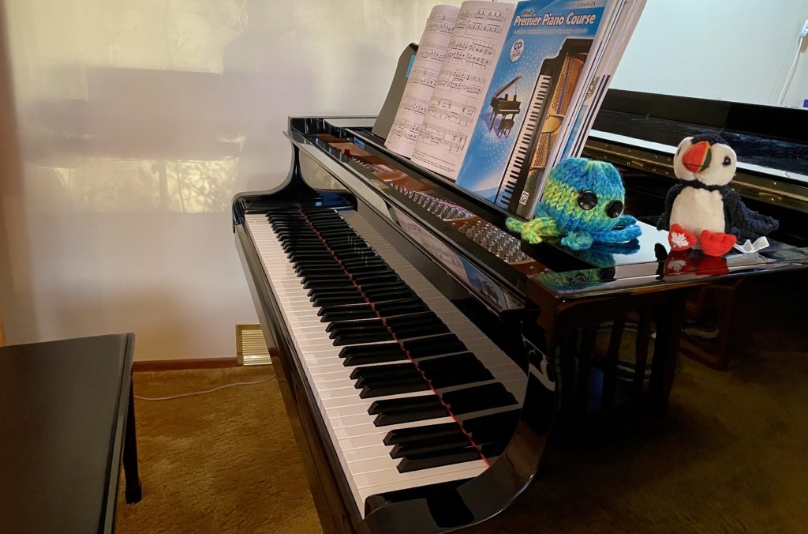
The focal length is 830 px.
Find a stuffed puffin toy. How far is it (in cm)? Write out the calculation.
Position in the image: (708, 200)
Opposite edges: (693, 137), (721, 255)
Span in the image = sqrt((721 - 693)**2 + (255 - 137)**2) = 121 px
True span ~ 15.2 cm
Depth = focal length * true span / span in the image = 830 * 15.2 / 121 = 104.3 cm
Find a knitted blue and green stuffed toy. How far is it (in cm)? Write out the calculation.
Position in the image: (580, 206)
Opposite edges: (506, 223), (624, 198)
Span in the image = sqrt((624 - 506)**2 + (223 - 198)**2) = 121 px
True span ~ 15.7 cm
Depth = focal length * true span / span in the image = 830 * 15.7 / 121 = 107.7 cm
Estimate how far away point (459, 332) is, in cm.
121.2
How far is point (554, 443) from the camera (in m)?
0.96
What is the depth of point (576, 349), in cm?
93.6
